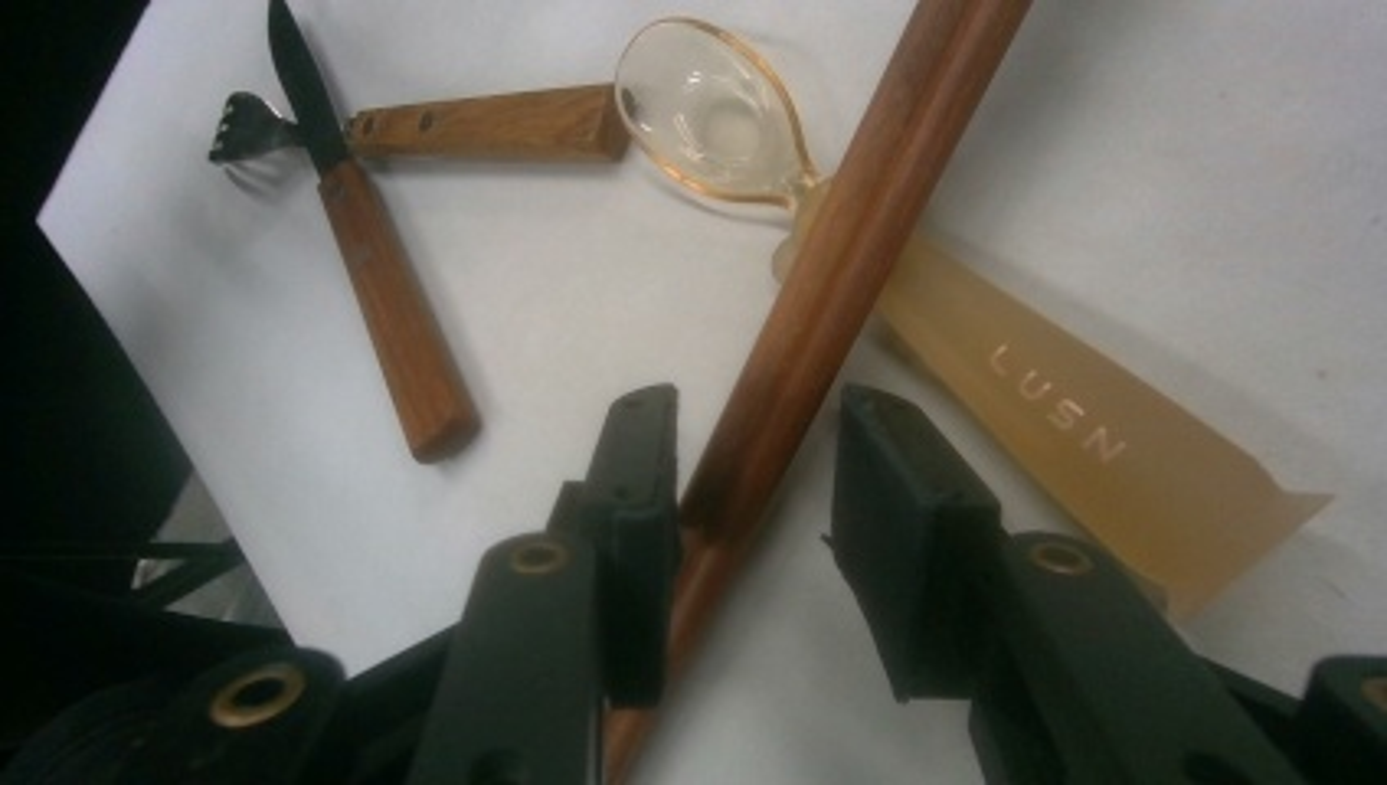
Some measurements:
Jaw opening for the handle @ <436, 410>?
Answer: 0.014 metres.
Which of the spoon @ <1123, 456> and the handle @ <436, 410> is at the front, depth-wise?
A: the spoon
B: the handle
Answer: A: the spoon
